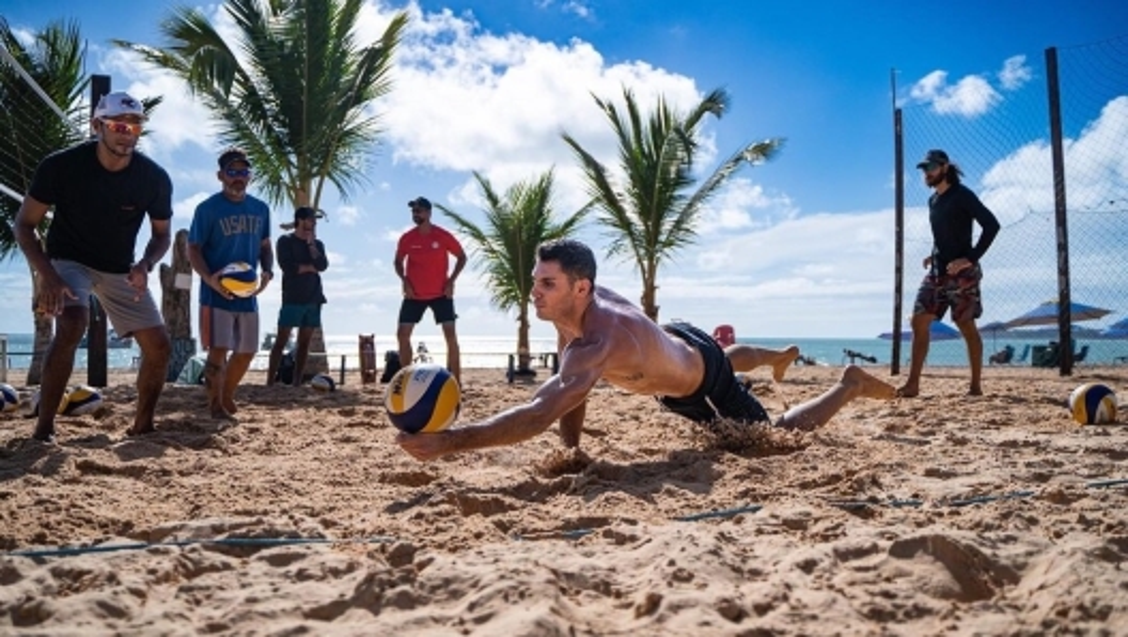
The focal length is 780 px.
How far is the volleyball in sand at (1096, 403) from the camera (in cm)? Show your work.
Edge pixels: (1068, 403), (1117, 403)
True size ≈ 28.0 cm
Size in the image = 1117 − 1068 = 49 px
Distance = focal length × true size ÷ size in the image = 780 × 28.0 ÷ 49 = 445.7 cm
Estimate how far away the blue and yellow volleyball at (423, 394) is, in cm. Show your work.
Edge pixels: (385, 398), (461, 398)
True size ≈ 27.4 cm
Size in the image = 461 − 385 = 76 px
Distance = focal length × true size ÷ size in the image = 780 × 27.4 ÷ 76 = 281.2 cm
